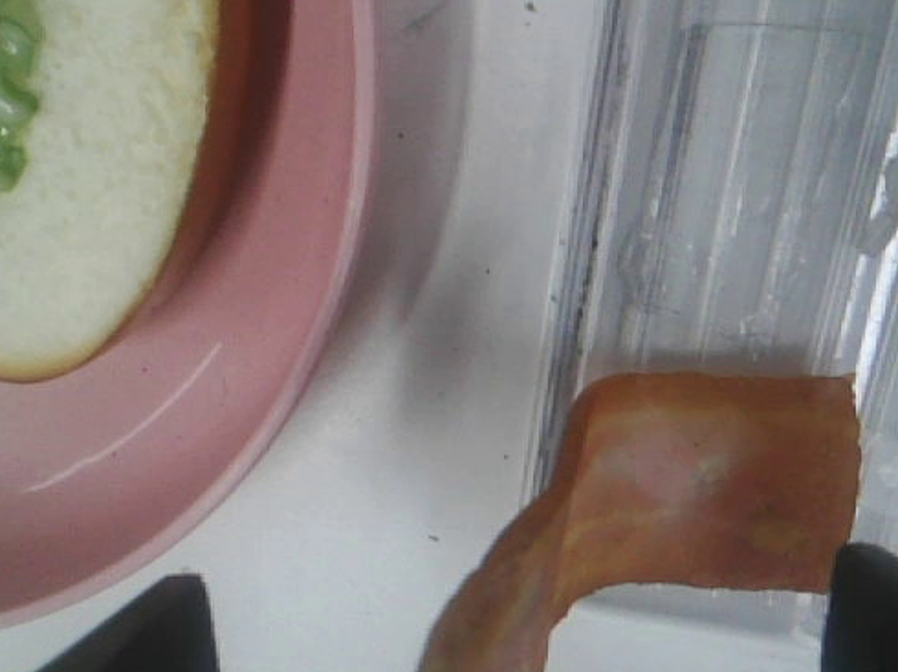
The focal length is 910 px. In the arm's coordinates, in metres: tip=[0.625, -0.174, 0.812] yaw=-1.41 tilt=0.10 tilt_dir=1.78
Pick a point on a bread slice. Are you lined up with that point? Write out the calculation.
Bread slice: at (57, 257)
Going straight down, the gripper lands at: (506, 626)
Gap right in the image ≈ -0.077 m
Gap up in the image ≈ 0.038 m
Image right, in the arm's axes = (cos(yaw), sin(yaw)) = (cos(-1.41), sin(-1.41)) = (0.160, -0.987)
Image up, in the arm's axes = (-sin(yaw), cos(yaw)) = (0.987, 0.160)
Move = gap right × image right + gap up × image up = -0.077 × (0.160, -0.987) + 0.038 × (0.987, 0.160) = (0.025, 0.082) m
New position = tip + move = (0.625, -0.174) + (0.025, 0.082) = (0.650, -0.092) m
Distance to move = √(0.025² + 0.082²) = 0.086 m
Lined up (within 0.02 m)? 0.086 ≥ 0.02, so no
